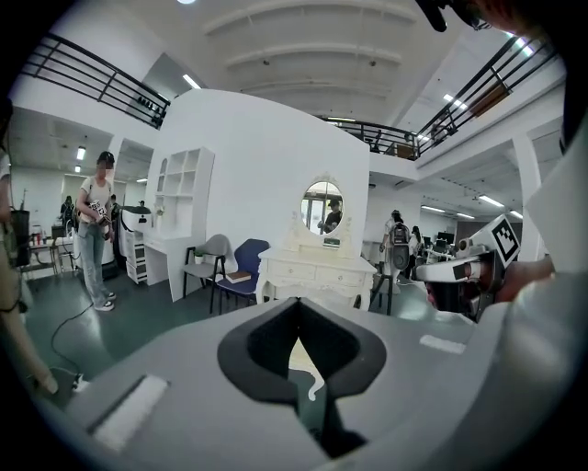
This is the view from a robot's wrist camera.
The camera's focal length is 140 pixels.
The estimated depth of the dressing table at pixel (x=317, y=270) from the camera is 41.8 in.
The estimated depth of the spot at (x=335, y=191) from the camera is 54.4 in.
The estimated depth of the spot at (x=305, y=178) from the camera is 55.7 in.
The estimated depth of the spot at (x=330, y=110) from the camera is 161.8 in.
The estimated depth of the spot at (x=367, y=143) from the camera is 111.3 in.
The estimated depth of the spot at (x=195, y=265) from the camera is 53.8 in.
